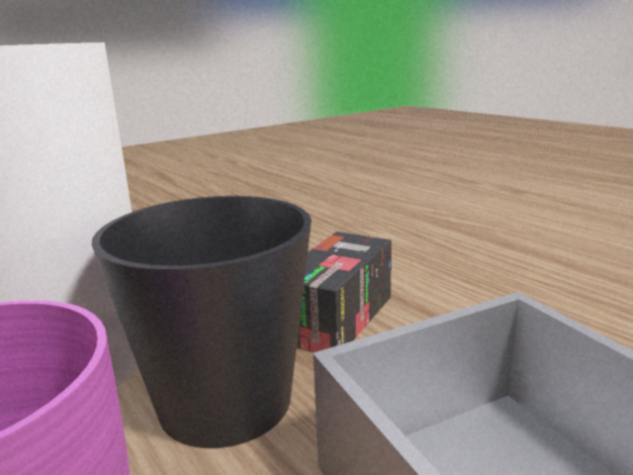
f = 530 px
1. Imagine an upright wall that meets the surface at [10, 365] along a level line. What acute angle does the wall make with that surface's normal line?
89 deg
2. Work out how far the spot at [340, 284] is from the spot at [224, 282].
9.8 centimeters
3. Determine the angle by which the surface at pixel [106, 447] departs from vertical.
1 deg
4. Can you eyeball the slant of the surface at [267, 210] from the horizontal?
81 deg
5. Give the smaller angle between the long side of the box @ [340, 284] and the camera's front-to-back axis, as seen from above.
29 deg
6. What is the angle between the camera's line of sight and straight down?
69 deg
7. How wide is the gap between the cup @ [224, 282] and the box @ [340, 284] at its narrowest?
1.6 centimeters
